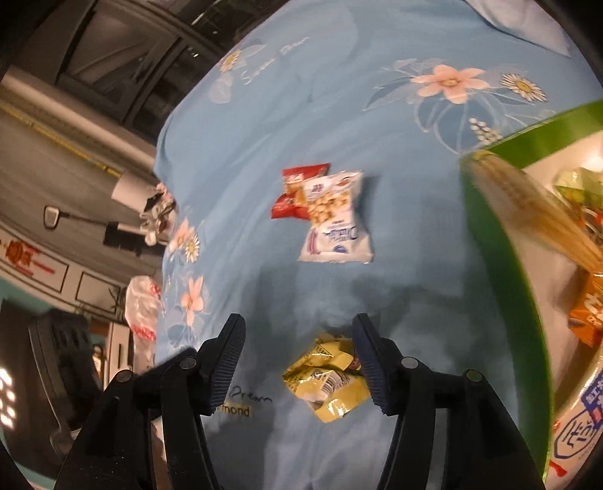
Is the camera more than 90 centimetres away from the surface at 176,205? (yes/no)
No.

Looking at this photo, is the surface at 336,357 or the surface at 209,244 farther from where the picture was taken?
The surface at 209,244.

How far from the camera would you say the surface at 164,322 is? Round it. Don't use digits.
Forty-two centimetres.

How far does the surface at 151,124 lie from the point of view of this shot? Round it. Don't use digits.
Ninety-seven centimetres.

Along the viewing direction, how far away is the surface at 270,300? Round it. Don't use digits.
Twenty-five centimetres.

